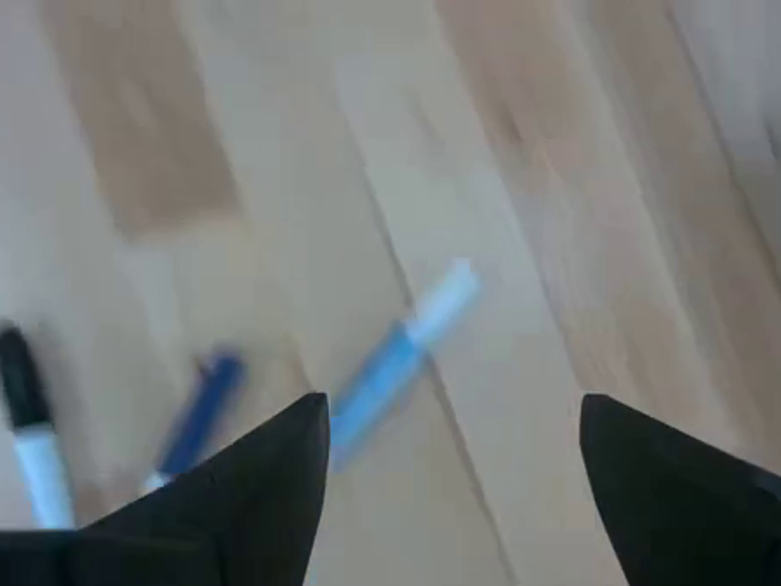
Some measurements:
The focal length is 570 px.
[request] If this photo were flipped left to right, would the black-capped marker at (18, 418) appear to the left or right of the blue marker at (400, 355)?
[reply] right
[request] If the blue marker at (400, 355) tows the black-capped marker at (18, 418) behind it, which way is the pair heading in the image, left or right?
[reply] right
